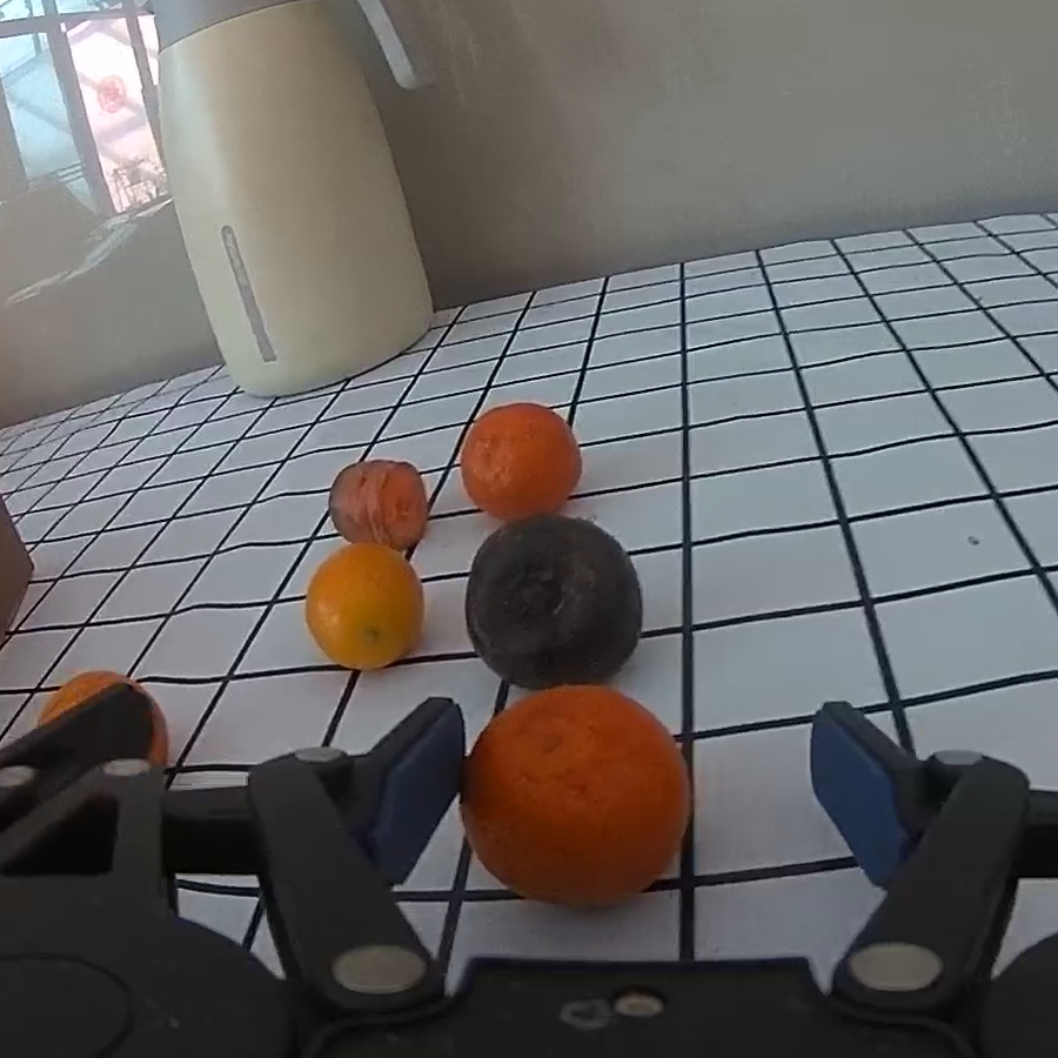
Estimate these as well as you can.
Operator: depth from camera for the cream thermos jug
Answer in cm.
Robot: 41.4
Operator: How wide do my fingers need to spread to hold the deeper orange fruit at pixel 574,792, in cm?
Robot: 3.5
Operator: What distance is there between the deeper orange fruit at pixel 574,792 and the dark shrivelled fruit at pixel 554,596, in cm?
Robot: 8.6
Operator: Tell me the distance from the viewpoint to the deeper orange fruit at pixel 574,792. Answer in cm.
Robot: 12.1
